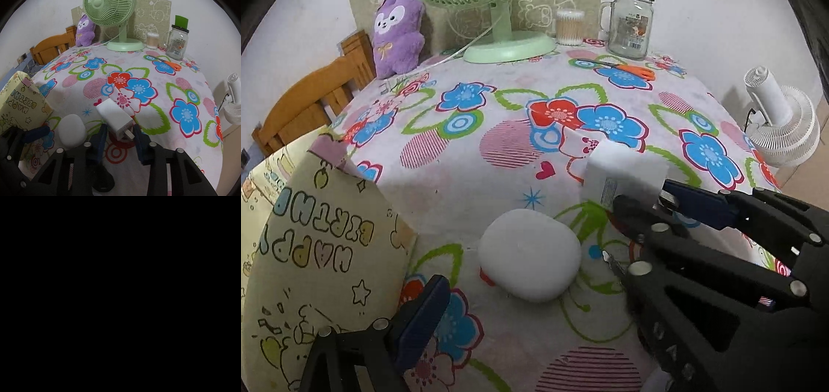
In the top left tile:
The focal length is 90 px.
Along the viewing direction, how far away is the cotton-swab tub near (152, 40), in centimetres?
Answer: About 32 cm
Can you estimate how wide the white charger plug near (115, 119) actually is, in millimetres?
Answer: About 26 mm
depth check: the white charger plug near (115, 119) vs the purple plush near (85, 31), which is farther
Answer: The purple plush
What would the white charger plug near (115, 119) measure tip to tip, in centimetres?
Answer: About 6 cm
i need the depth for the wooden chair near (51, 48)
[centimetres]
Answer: About 56 cm
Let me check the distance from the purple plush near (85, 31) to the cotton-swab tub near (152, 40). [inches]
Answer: About 13 in
